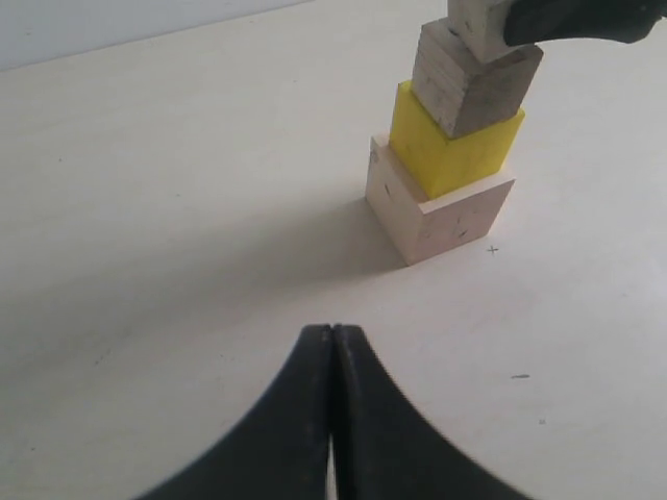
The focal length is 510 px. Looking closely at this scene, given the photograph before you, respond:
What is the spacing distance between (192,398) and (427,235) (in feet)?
0.680

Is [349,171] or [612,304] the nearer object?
[612,304]

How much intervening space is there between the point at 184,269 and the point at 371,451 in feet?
1.219

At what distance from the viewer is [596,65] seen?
567mm

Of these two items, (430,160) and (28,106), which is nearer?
(430,160)

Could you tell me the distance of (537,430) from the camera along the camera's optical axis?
1.166 feet

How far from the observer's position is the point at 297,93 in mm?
535

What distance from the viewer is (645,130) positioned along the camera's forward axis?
0.514 meters

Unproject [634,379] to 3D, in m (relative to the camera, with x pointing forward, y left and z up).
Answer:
(0.377, -0.220, -0.111)

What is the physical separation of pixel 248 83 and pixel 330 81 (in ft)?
0.285

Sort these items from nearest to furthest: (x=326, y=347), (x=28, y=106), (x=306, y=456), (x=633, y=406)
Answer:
(x=306, y=456)
(x=326, y=347)
(x=633, y=406)
(x=28, y=106)

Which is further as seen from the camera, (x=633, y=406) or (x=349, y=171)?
(x=349, y=171)

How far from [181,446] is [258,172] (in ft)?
0.784

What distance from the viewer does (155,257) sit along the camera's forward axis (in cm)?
42.4

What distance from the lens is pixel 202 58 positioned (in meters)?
0.562

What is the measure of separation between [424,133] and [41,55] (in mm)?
443

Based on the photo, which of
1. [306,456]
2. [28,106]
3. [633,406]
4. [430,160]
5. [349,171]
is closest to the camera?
[306,456]

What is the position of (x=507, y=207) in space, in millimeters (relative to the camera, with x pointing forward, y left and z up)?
(459, -156, 17)

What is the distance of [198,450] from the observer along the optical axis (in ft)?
1.129

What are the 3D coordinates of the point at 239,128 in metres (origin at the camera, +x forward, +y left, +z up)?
(0.506, 0.091, 0.097)

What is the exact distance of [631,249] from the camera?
43.8 cm

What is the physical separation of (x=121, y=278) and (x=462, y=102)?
0.963ft

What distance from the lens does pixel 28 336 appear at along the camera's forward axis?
385 millimetres
